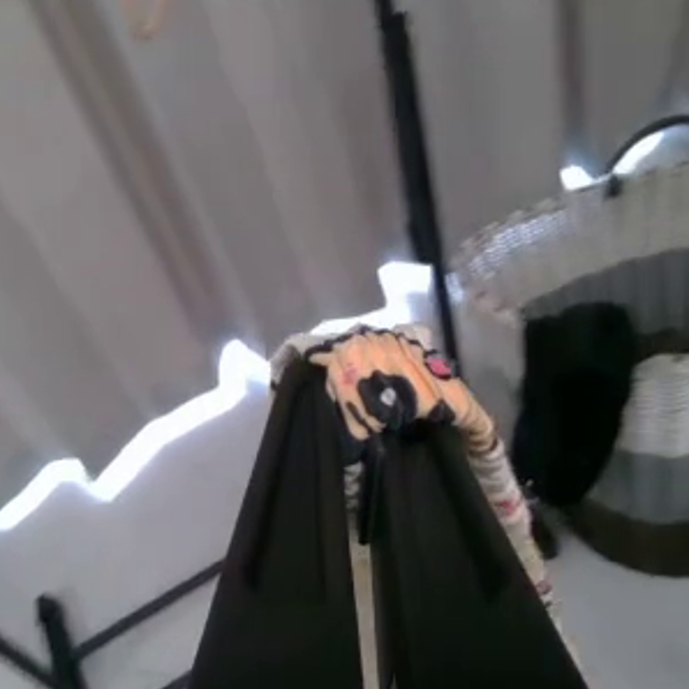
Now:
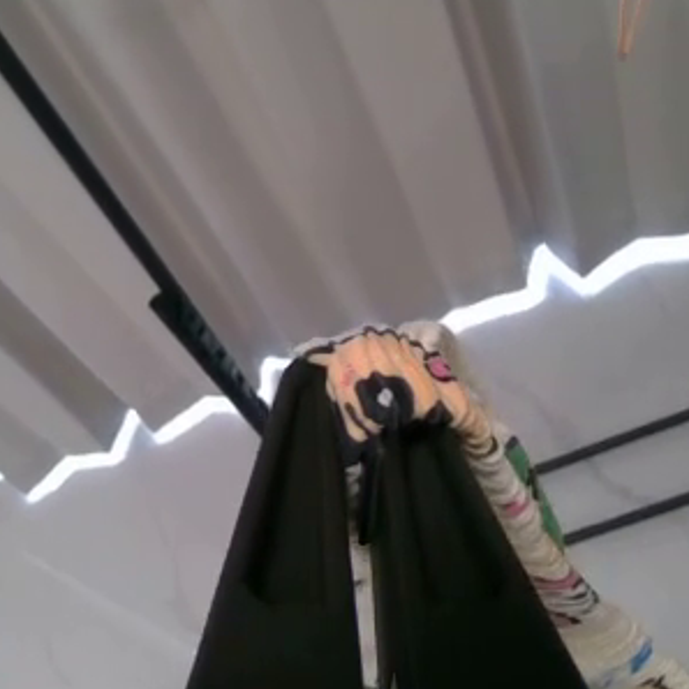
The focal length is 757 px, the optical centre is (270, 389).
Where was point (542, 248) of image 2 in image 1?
[233, 343]
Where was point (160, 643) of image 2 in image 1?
out of view
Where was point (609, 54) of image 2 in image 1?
[241, 138]
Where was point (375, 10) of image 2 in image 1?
out of view
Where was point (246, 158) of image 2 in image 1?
out of view
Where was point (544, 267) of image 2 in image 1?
[236, 361]
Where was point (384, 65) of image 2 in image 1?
[9, 148]
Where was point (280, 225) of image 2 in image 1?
out of view
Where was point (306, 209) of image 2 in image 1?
out of view
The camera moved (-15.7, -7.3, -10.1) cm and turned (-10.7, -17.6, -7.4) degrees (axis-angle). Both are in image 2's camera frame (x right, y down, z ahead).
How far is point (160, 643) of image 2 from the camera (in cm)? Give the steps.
In image 1: out of view, so can't triangulate
Depth by eye: about 145.4 cm
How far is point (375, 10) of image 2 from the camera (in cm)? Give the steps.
In image 1: out of view, so can't triangulate
Depth by eye: about 106.9 cm
